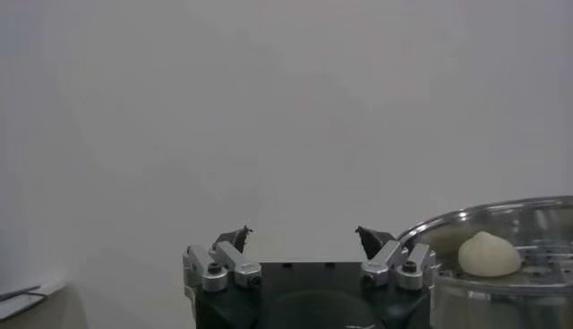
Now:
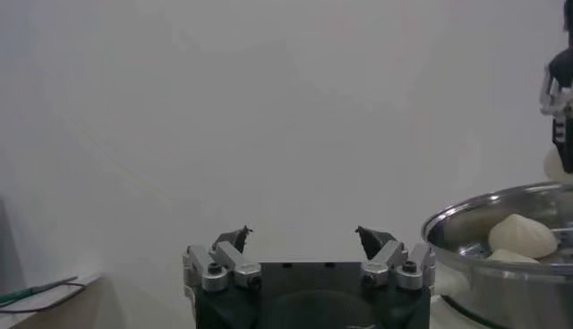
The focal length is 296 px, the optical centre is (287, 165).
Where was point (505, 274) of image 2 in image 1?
[470, 292]
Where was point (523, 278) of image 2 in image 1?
[486, 297]
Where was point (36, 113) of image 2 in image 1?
[3, 113]
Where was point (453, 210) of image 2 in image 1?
[424, 226]
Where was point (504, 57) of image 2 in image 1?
[477, 79]
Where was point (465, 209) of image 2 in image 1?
[435, 226]
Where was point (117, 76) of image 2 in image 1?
[94, 78]
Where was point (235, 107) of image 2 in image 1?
[214, 115]
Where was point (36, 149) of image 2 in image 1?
[1, 150]
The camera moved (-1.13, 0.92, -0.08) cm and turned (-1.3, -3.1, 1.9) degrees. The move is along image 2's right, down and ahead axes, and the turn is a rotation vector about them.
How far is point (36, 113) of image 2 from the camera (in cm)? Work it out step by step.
Same point in image 1: (3, 113)
Lens distortion: small
Without the rotation = (3, 113) rotated by (1.3, 3.1, -1.9) degrees = (30, 118)
Parallax in x = 30 - 36 = -6 px, too small to triangulate
Depth ≈ 65.7 cm
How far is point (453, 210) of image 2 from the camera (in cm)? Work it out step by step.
Same point in image 1: (424, 226)
Lens distortion: small
Without the rotation = (424, 226) rotated by (1.3, 3.1, -1.9) degrees = (445, 216)
Parallax in x = 445 - 453 = -8 px, too small to triangulate
Depth ≈ 45.7 cm
